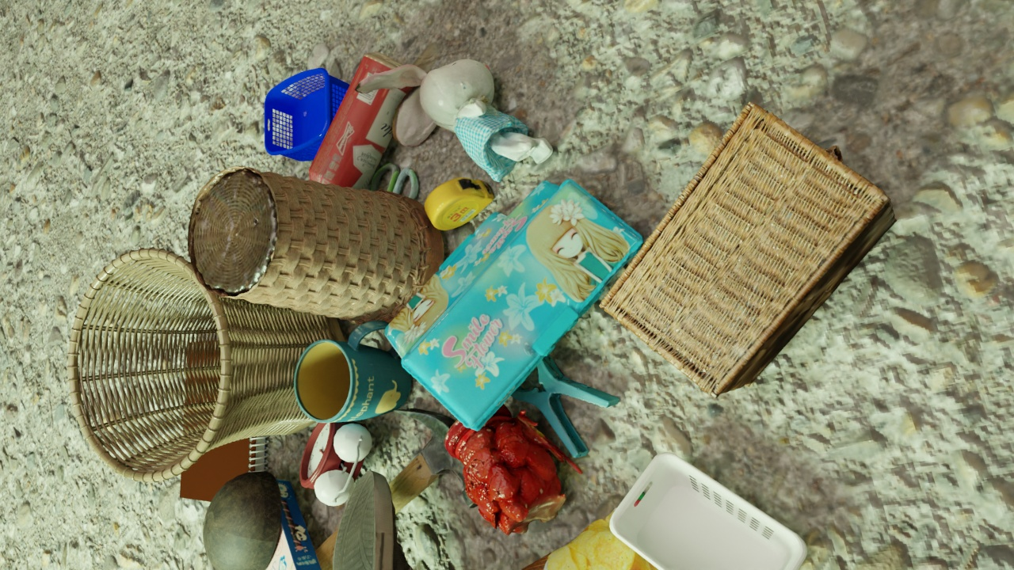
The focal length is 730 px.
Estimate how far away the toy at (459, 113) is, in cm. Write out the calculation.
Edges: (402, 66), (546, 160)
Physical span ≈ 17.4 cm
Span in the image = sqrt((546 - 402)^2 + (160 - 66)^2) = 172 px
Depth = focal length * physical span / span in the image = 730 * 17.4 / 172 = 73.8 cm
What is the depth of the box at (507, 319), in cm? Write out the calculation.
Edges: (599, 201), (437, 400)
Physical span ≈ 23.8 cm
Span in the image = sqrt((599 - 437)^2 + (400 - 201)^2) = 257 px
Depth = focal length * physical span / span in the image = 730 * 23.8 / 257 = 67.6 cm
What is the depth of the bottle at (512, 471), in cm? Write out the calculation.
Edges: (457, 420), (535, 517)
Physical span ≈ 11.3 cm
Span in the image = sqrt((535 - 457)^2 + (517 - 420)^2) = 124 px
Depth = focal length * physical span / span in the image = 730 * 11.3 / 124 = 66.5 cm
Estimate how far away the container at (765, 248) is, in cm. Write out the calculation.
Edges: (834, 145), (664, 357)
Physical span ≈ 20.5 cm
Span in the image = sqrt((834 - 664)^2 + (357 - 145)^2) = 272 px
Depth = focal length * physical span / span in the image = 730 * 20.5 / 272 = 55.0 cm
